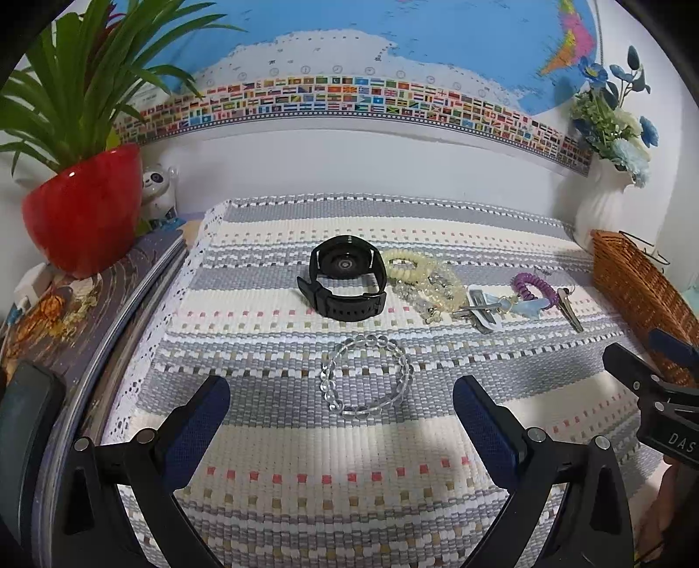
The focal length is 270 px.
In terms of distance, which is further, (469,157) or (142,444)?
(469,157)

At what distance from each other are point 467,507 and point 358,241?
0.203m

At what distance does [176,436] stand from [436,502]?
12.6 cm

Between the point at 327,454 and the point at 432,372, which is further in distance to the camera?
the point at 432,372

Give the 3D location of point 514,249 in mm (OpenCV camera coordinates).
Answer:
(227, -65, 303)

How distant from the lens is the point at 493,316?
0.677 feet

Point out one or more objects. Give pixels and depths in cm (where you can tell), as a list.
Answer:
- woven mat (349, 472): 12.1 cm
- clear bead bracelet (366, 375)
- black watch (345, 283): 23.8 cm

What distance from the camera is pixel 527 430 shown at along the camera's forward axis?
0.207ft

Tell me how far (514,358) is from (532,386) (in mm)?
28

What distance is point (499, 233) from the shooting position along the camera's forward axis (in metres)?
0.326

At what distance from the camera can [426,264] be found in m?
0.234

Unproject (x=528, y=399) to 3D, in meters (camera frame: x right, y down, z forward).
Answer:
(0.130, 0.071, 0.148)

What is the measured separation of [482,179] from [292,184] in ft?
0.962

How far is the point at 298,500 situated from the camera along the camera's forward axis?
0.351 feet

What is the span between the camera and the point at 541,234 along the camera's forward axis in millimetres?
342

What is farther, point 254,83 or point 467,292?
point 254,83

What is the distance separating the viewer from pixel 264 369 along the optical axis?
6.62 inches

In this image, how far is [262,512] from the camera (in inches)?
3.93
